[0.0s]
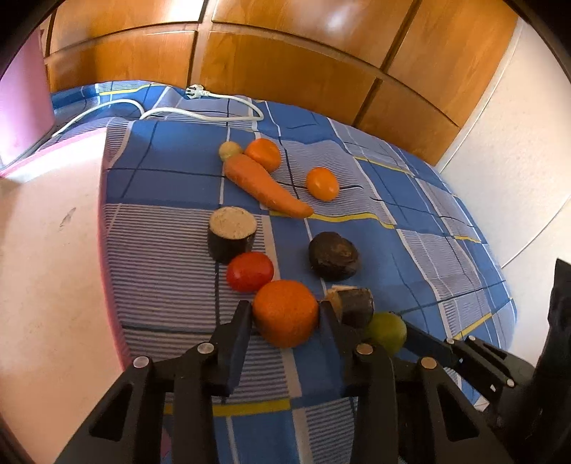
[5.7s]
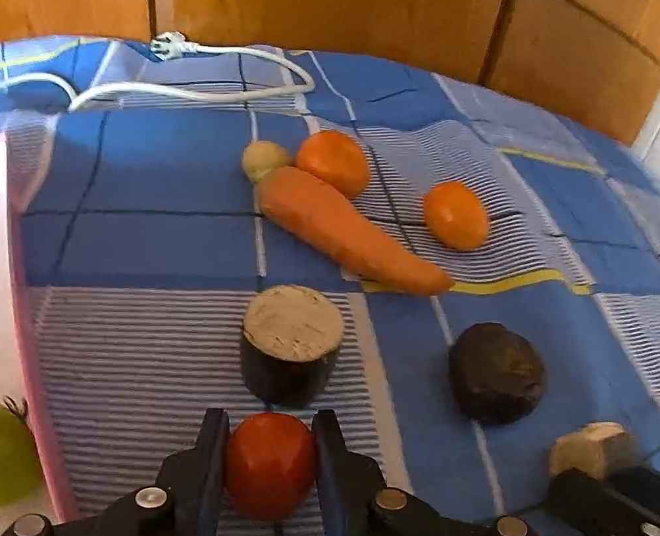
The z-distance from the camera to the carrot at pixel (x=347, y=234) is eighteen centimetres.
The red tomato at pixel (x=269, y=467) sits nine centimetres from the camera.
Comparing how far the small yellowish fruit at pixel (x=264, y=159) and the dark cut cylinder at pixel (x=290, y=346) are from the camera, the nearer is the dark cut cylinder.
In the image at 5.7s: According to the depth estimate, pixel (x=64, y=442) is ten centimetres from the camera.
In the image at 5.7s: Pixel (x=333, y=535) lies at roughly seven centimetres from the camera.
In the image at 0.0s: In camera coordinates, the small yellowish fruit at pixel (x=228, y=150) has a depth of twenty-one centimetres.
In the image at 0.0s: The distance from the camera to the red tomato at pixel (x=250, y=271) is thirteen centimetres.
